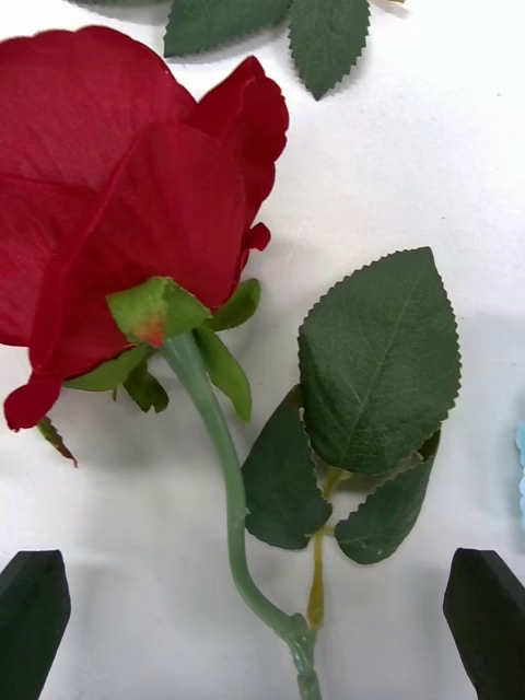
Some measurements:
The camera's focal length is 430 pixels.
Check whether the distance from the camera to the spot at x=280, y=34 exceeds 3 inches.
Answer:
yes
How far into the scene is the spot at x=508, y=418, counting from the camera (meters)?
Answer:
0.144
